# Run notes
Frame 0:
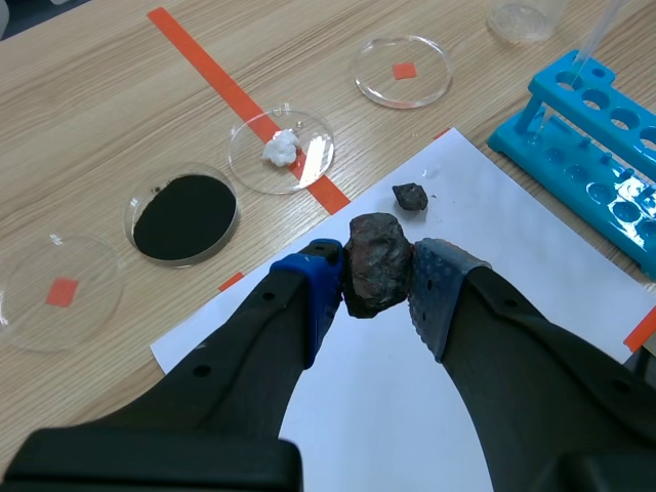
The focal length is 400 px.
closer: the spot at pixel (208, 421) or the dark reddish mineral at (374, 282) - The spot at pixel (208, 421).
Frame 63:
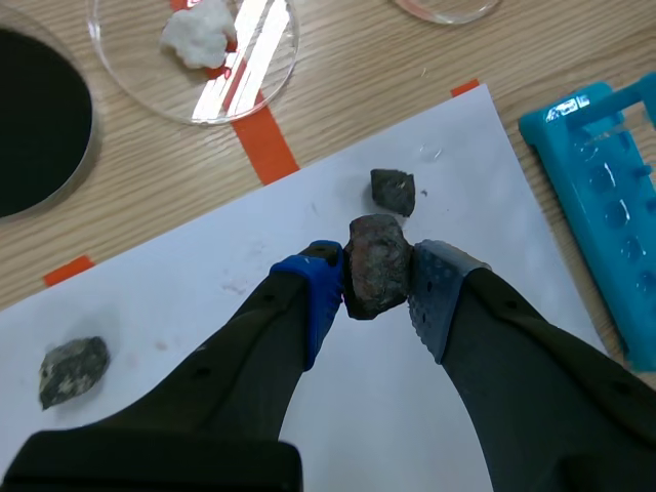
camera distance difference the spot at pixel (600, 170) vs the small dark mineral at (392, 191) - 3 cm.
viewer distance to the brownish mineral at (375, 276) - 14 cm.
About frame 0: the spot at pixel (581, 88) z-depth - 27 cm.
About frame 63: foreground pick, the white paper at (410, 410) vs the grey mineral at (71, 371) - The grey mineral.
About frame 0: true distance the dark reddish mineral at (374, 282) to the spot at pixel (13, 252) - 31 cm.
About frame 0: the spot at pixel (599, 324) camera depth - 27 cm.
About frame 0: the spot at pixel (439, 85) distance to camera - 37 cm.
